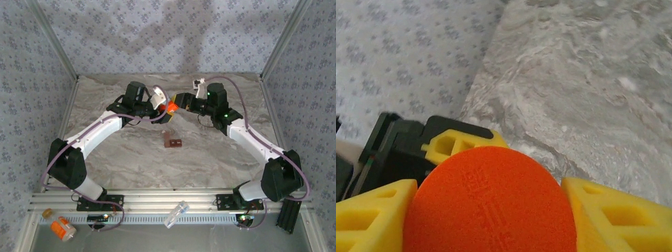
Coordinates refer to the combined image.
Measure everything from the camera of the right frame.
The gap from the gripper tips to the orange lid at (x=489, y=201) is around 1.8 cm.
